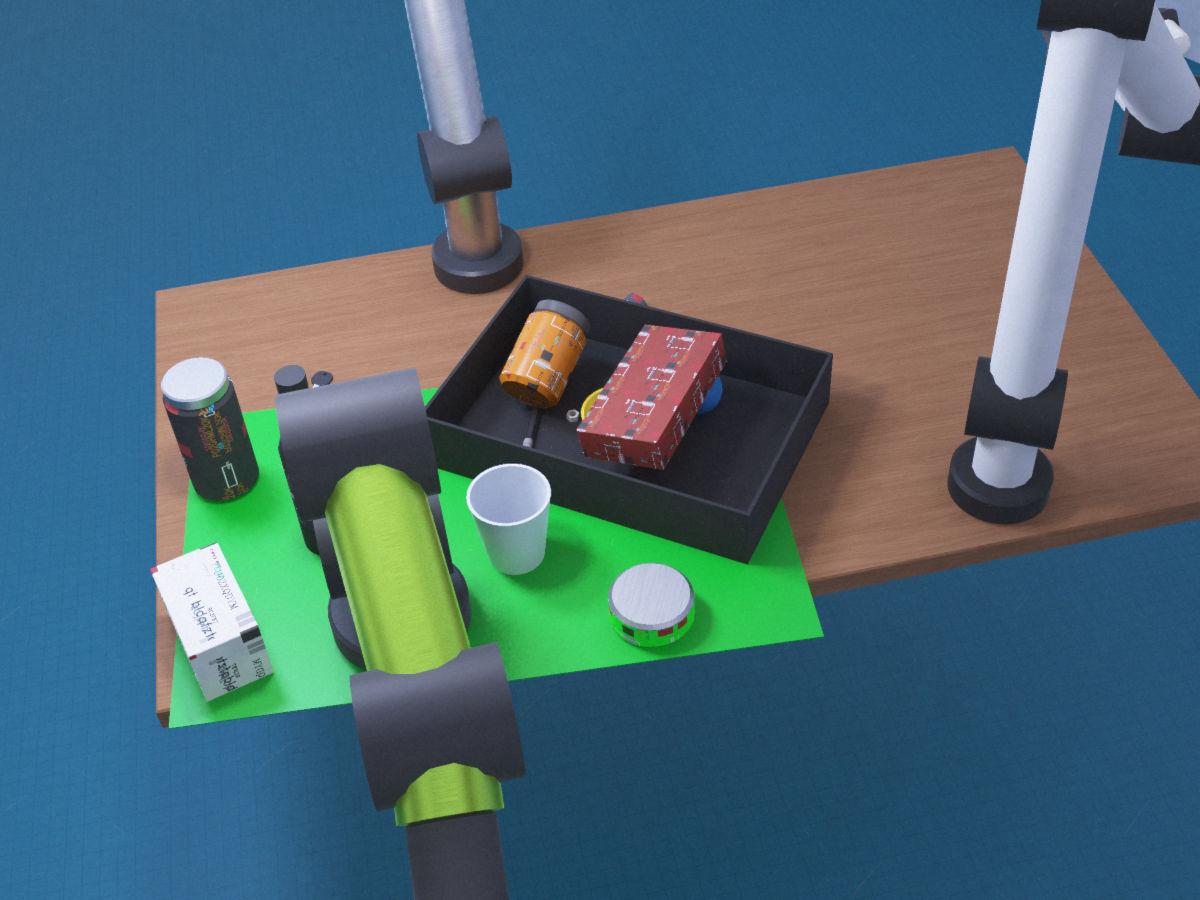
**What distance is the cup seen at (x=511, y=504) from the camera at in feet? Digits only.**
5

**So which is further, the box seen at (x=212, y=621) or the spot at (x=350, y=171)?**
spot at (x=350, y=171)

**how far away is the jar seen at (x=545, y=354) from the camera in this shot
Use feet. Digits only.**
5

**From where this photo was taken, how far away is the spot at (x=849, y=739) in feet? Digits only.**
7

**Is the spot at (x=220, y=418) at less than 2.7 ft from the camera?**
no

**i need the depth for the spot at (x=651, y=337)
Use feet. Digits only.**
5

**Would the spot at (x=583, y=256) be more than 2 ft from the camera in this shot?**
yes

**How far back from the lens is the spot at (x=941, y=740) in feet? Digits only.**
7

